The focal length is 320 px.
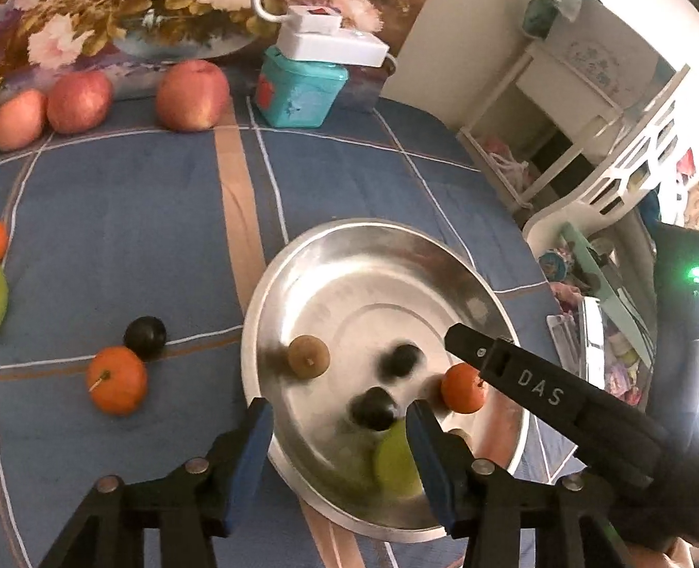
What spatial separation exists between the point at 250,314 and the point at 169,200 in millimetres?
128

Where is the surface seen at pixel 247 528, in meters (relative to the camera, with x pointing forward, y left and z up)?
(0.132, 0.057, -0.136)

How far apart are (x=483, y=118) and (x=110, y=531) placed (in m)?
0.74

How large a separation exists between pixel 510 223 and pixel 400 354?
0.34 meters

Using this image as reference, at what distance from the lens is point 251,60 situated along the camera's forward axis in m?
0.31

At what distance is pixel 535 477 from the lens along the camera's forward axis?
0.771 feet

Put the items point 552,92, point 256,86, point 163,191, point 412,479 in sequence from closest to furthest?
point 412,479, point 163,191, point 256,86, point 552,92

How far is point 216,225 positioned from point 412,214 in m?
0.20

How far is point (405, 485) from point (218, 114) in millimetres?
350

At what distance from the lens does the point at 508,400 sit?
0.24m

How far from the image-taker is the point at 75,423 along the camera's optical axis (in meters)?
0.12

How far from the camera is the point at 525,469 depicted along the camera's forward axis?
23.3 cm

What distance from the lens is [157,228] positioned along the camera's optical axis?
0.20 metres

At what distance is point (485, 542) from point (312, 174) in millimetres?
305

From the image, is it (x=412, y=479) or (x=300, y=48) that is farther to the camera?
(x=300, y=48)

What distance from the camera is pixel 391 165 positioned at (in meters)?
0.37

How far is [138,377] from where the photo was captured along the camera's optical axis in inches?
5.24

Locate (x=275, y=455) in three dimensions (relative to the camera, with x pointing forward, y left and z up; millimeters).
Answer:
(136, 36, -83)

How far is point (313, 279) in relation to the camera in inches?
8.94

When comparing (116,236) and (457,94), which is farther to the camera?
(457,94)

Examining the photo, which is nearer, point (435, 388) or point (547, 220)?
point (435, 388)

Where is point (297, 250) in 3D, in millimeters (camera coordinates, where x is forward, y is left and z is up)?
(204, 34, 22)

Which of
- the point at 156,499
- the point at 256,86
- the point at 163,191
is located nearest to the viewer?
the point at 156,499
